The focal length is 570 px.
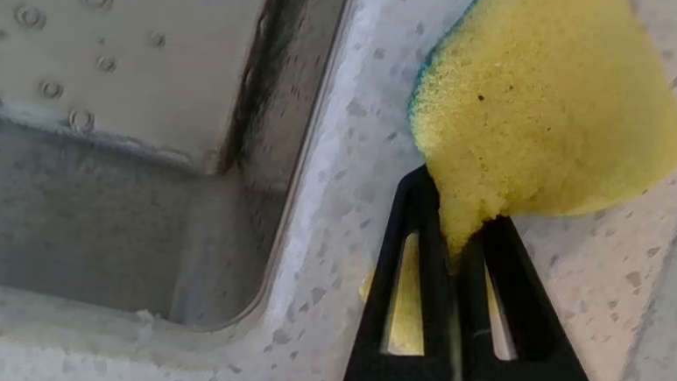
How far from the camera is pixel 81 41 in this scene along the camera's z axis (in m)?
0.328

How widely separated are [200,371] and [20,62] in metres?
0.259

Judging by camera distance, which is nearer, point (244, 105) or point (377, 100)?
point (377, 100)

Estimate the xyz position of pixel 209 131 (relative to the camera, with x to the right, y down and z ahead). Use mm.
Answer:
(-73, -33, 335)

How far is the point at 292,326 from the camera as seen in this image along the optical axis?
14.0 centimetres

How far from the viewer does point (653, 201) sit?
0.481 feet

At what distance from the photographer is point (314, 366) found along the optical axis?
143 mm

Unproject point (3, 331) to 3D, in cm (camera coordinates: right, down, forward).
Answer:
(-7.4, 3.2, 13.2)

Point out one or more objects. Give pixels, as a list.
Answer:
- sponge [547, 87]

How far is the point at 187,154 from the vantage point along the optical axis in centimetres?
33.4

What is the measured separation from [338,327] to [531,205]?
0.189ft

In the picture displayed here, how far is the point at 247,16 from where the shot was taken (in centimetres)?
33.6

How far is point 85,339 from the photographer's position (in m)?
0.137

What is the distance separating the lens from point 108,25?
0.329 meters

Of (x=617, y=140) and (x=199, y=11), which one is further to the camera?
(x=199, y=11)

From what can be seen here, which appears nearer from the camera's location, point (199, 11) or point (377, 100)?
point (377, 100)

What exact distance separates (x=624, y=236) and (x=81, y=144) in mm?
283

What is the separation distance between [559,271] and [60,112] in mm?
289
